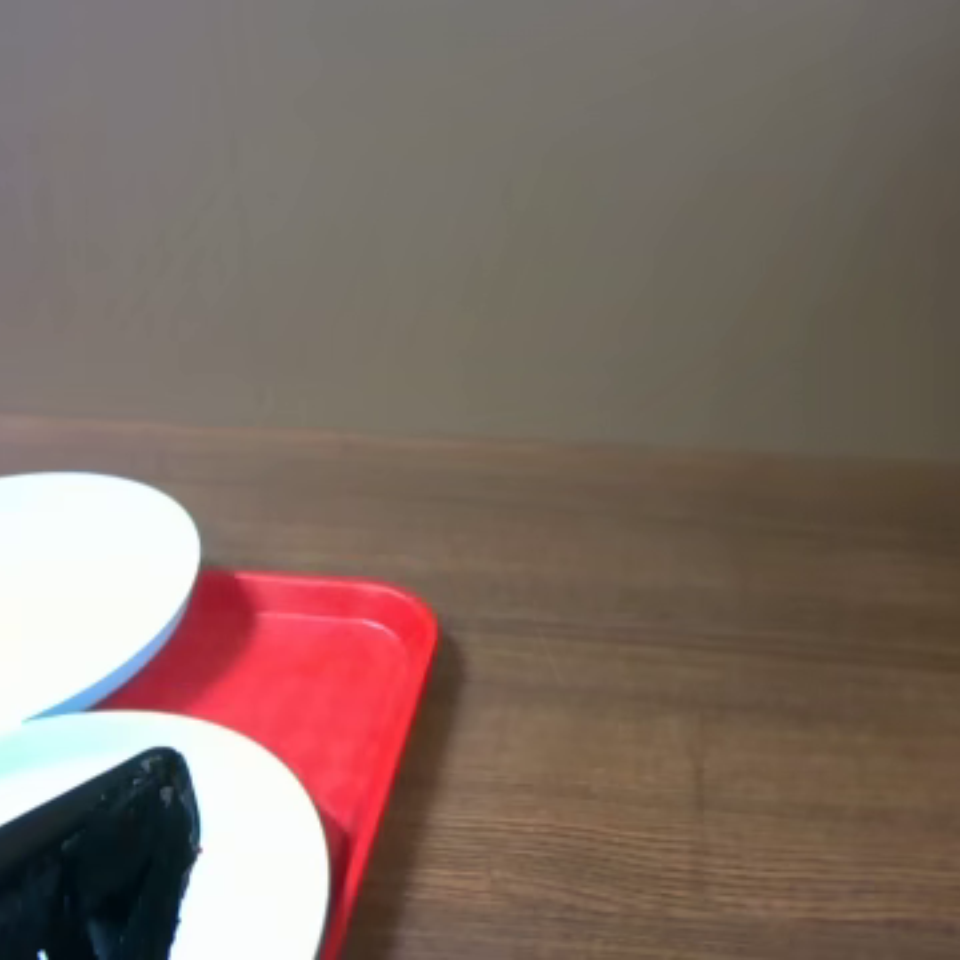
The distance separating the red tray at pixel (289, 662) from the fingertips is 0.32 m.
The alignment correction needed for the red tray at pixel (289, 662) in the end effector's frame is 0.14 m left and 0.16 m down.
